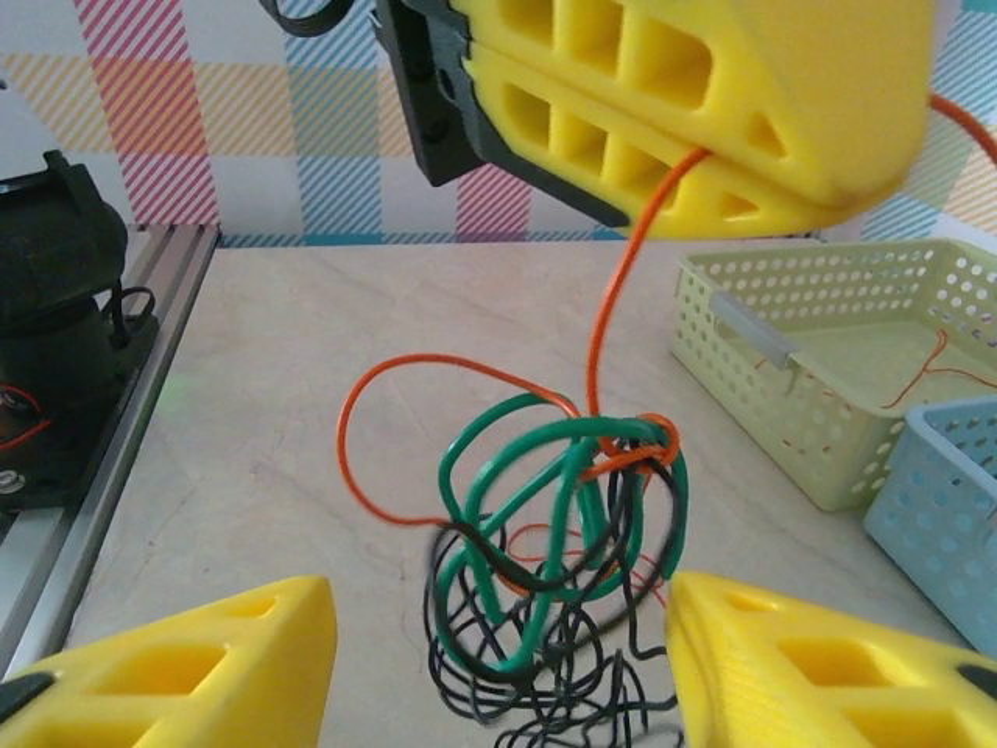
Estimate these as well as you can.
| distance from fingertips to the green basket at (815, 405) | 12.5 in |
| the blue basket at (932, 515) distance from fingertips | 12.0 in |
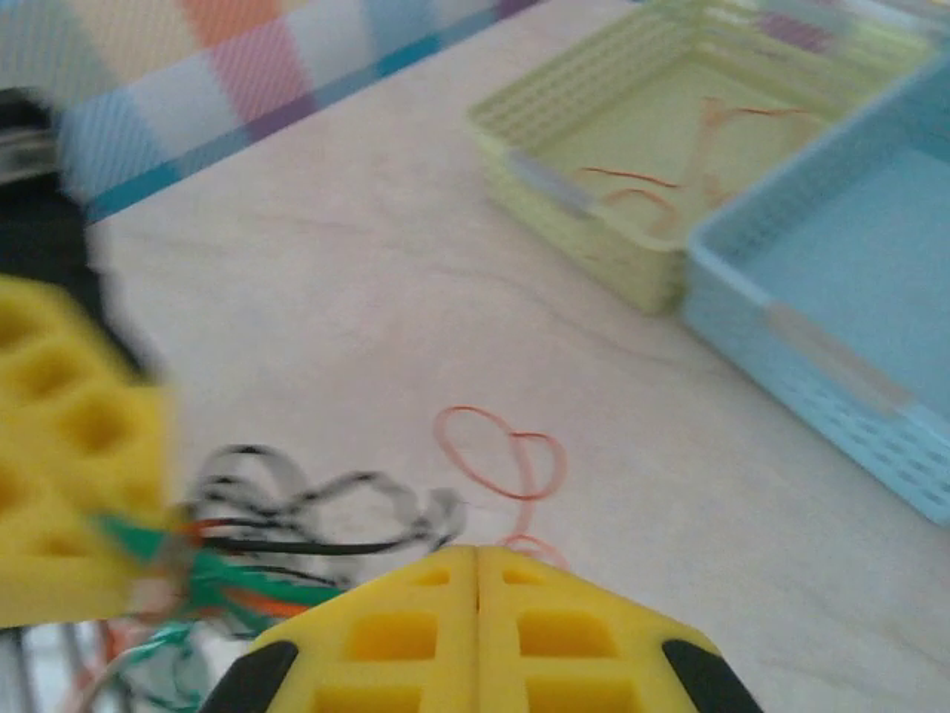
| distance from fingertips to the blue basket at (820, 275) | 16.6 in |
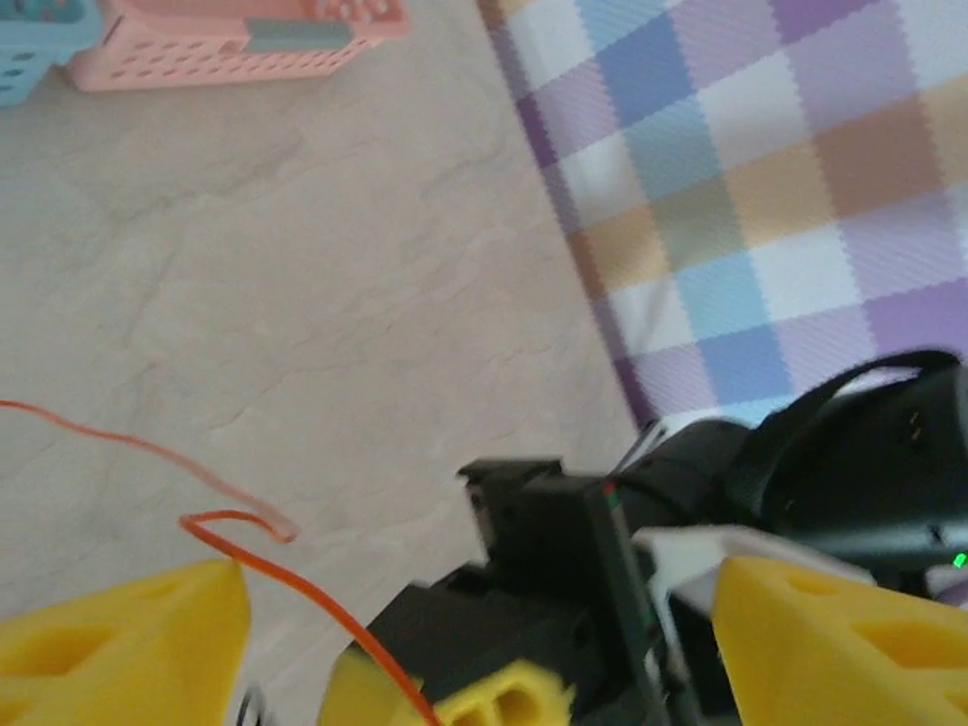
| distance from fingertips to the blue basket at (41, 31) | 10.9 in |
